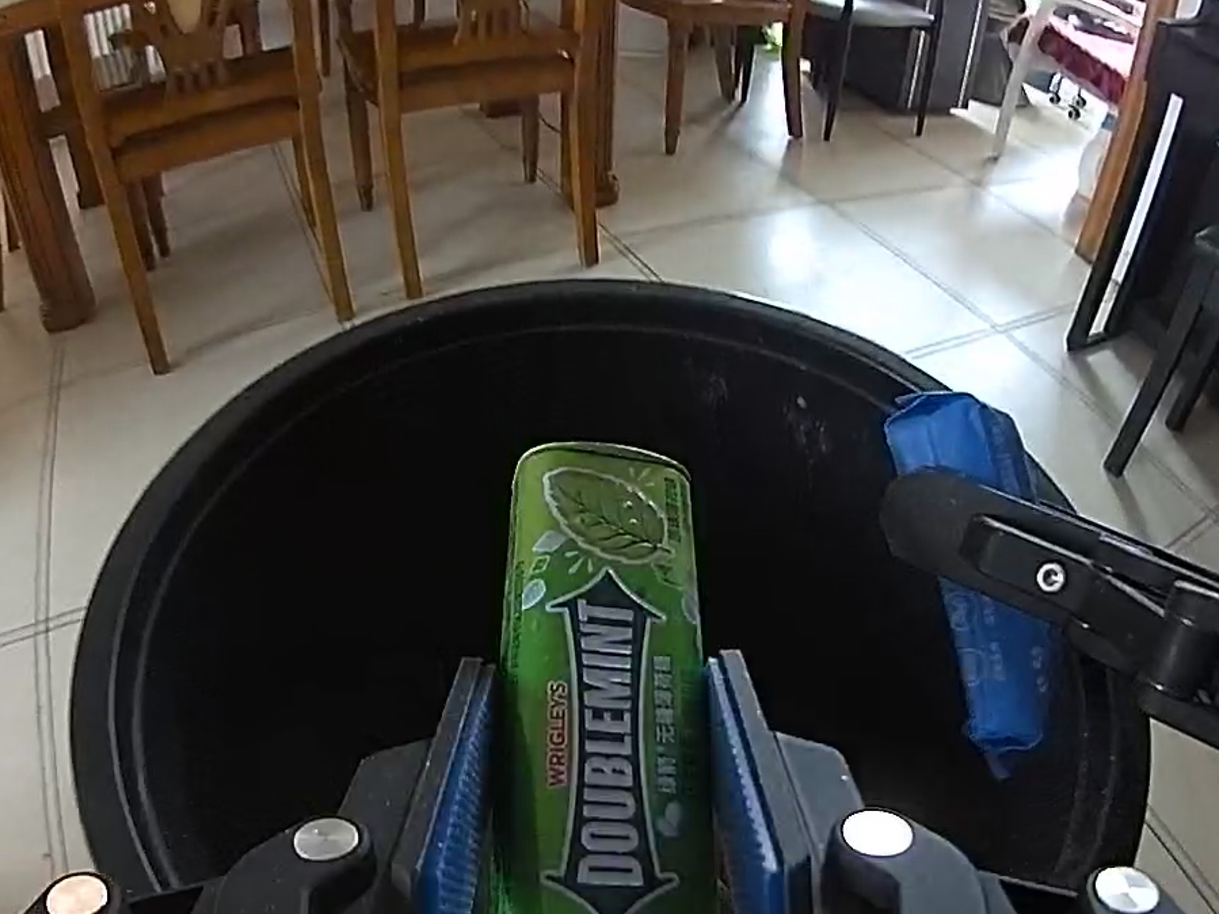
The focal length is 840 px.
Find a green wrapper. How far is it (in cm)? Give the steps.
Position in the image: (602, 780)
Edges: (502, 705), (703, 705)
Span in the image = 703 − 502 = 201 px
True span ≈ 2.7 cm
Depth = focal length × true span ÷ span in the image = 840 × 2.7 ÷ 201 = 11.3 cm
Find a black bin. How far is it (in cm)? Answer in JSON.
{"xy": [285, 609], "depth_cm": 24.8}
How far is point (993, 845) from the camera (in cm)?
20.4
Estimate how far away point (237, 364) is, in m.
1.454
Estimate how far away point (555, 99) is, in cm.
208.7
